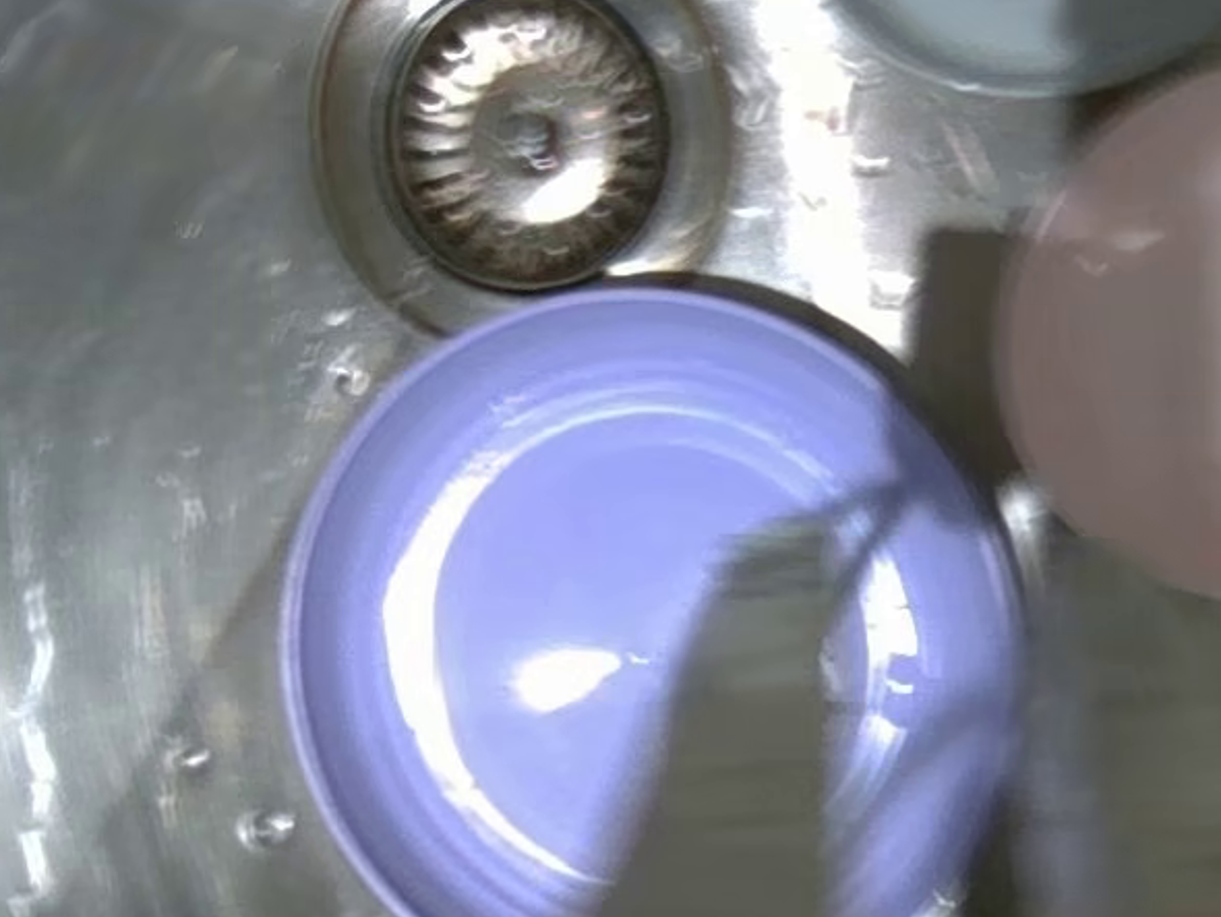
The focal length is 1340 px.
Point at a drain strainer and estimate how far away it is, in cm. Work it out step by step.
Location: (520, 106)
Opposite edges: (319, 157), (713, 52)
Apparent size = √((713 − 319)² + (157 − 52)²) = 408 px
Real size ≈ 11.2 cm
Depth = focal length × real size / apparent size = 1340 × 11.2 / 408 = 36.8 cm
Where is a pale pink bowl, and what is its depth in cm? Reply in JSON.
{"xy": [1209, 303], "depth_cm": 33.9}
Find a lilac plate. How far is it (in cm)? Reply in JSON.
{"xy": [640, 421], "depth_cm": 36.1}
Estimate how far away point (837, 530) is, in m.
0.36
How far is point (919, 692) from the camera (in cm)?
36.6
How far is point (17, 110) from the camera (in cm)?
36.7
